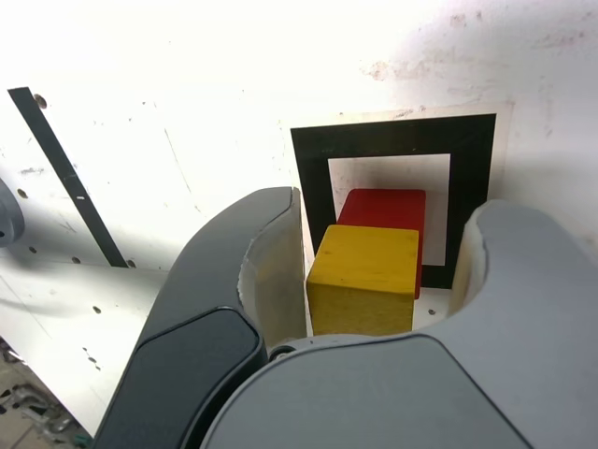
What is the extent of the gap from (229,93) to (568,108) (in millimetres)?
156

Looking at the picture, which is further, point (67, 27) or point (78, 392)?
point (78, 392)

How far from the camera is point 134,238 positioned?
284mm

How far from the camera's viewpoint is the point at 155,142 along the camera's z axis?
0.737ft

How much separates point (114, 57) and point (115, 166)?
0.242ft

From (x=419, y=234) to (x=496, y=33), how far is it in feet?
0.282

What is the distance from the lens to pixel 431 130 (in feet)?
0.564

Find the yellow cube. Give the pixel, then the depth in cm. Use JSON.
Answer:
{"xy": [363, 279], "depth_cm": 13.4}

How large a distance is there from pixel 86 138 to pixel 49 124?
0.095ft

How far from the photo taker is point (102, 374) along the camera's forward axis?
1.505 feet

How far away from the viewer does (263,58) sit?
0.176 meters

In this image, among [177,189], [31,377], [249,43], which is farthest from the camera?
[31,377]

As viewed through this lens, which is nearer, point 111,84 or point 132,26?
point 132,26

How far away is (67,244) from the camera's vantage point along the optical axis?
31.7cm

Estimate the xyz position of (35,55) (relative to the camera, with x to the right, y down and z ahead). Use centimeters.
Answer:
(-15.5, -10.1, 21.5)

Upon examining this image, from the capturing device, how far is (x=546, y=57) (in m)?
0.143

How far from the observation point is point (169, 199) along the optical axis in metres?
0.249

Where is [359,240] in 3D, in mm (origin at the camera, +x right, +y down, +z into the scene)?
(26, 7, 153)
